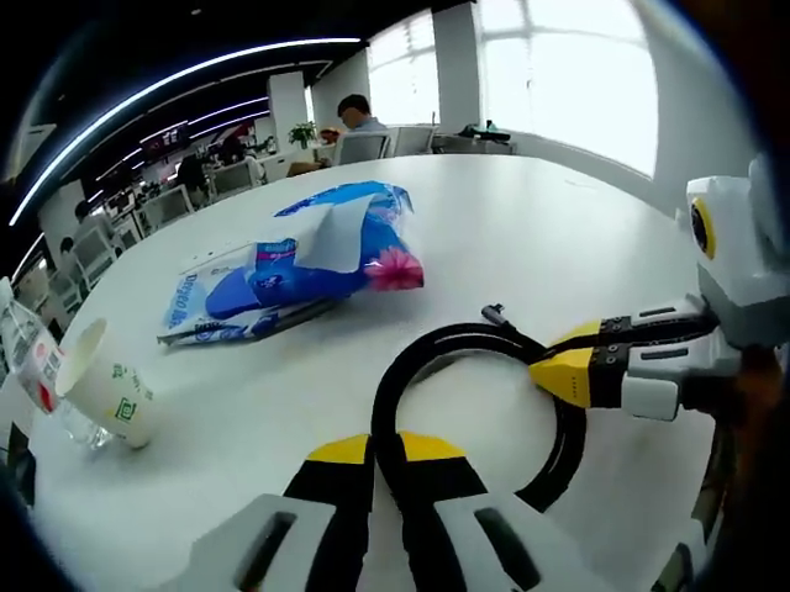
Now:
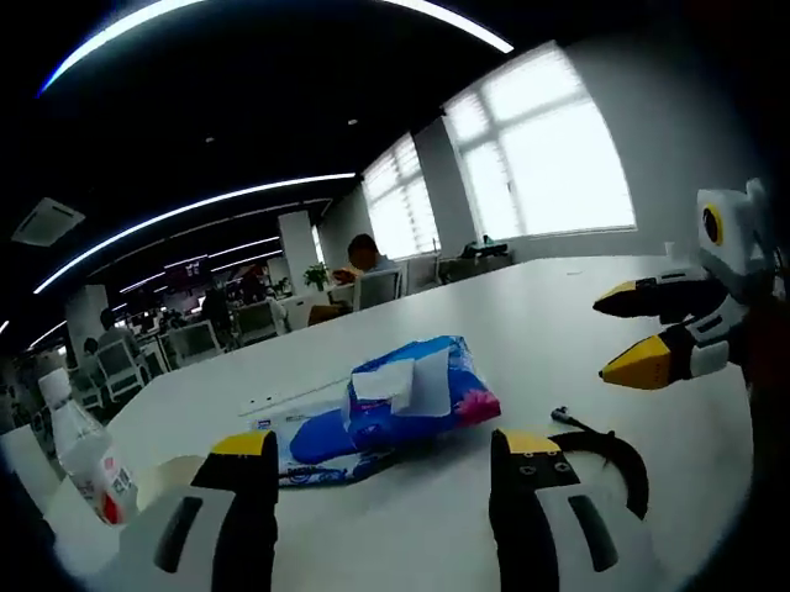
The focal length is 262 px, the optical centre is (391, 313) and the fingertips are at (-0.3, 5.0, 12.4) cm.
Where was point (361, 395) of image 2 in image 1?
[270, 241]
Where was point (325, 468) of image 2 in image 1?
[228, 324]
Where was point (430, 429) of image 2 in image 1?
[334, 287]
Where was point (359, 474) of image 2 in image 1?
[259, 332]
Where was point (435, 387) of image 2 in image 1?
[345, 237]
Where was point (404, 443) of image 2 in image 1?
[308, 300]
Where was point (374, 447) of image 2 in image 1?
[280, 303]
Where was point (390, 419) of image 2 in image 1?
[294, 271]
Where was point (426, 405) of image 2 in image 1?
[331, 256]
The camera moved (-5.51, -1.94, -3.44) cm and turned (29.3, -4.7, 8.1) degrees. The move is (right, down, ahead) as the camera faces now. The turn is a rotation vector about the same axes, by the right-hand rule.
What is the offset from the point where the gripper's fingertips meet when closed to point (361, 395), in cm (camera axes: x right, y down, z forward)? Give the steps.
Match in image 1: (270, 241)
Lens distortion: too large to triangulate
Depth by eye ~ 20.0 cm
Right of the camera ~ -2.4 cm
Down from the camera ~ 6.5 cm
From the fingertips = (right, down, depth) - fingertips = (-2.4, 6.5, 20.0) - (-0.3, 5.0, 12.4) = (-2.1, 1.5, 7.6) cm
Would closing now pinch that exact spot? no
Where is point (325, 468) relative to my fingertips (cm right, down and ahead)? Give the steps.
Match in image 1: (228, 324)
Lens distortion: too large to triangulate
Depth by eye ~ 21.1 cm
Right of the camera ~ -6.3 cm
Down from the camera ~ 14.6 cm
From the fingertips = (right, down, depth) - fingertips = (-6.3, 14.6, 21.1) - (-0.3, 5.0, 12.4) = (-6.0, 9.6, 8.7) cm
Would closing now pinch that exact spot? no
